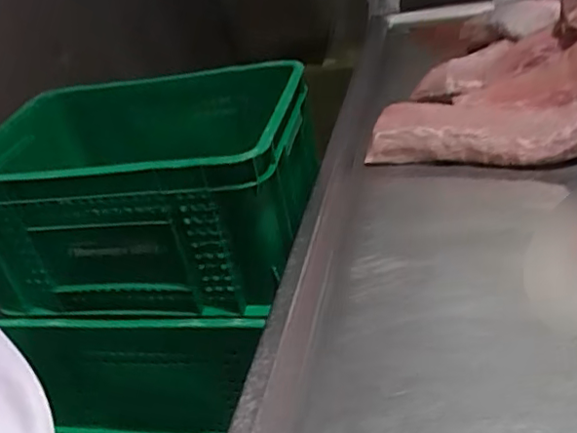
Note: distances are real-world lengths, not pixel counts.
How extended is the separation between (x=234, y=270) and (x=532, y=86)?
829 millimetres

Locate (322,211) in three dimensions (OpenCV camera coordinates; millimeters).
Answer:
(55, -9, 1000)

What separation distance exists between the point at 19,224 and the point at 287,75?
558mm

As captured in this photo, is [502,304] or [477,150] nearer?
[502,304]

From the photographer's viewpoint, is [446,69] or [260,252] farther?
[446,69]

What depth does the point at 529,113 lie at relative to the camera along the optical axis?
3.907 feet

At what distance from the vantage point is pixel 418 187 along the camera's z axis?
3.452 ft

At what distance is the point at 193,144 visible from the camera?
125.7 centimetres

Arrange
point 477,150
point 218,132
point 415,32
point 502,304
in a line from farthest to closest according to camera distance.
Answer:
point 415,32 → point 218,132 → point 477,150 → point 502,304

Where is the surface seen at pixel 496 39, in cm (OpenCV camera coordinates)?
(62.5, -53.2, 184.2)

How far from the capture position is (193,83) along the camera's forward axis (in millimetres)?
1149

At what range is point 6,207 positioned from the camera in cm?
84.4

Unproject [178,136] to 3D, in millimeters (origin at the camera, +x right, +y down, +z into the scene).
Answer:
(-234, -172, 1281)

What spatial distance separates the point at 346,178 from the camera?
117.8 cm

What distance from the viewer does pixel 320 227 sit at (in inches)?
36.53

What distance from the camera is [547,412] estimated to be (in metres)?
0.60

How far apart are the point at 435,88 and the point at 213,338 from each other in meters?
0.94

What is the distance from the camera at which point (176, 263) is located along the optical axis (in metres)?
0.89

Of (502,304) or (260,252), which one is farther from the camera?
(260,252)

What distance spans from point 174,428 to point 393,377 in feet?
1.74

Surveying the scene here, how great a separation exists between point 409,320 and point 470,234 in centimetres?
22.9

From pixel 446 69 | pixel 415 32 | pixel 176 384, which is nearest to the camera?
pixel 176 384

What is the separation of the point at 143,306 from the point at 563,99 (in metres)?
0.90
